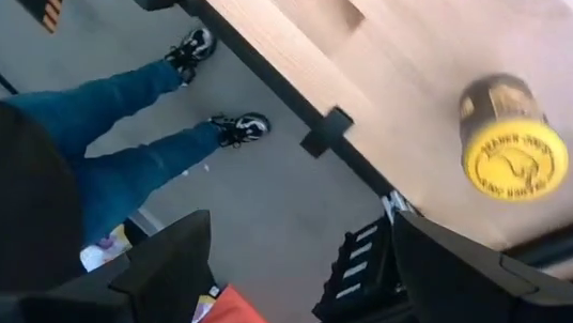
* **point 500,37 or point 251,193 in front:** point 500,37
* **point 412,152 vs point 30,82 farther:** point 30,82
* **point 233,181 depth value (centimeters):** 155
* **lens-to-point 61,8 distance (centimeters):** 143
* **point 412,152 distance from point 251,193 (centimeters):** 125
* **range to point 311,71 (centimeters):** 33
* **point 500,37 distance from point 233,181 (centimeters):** 136
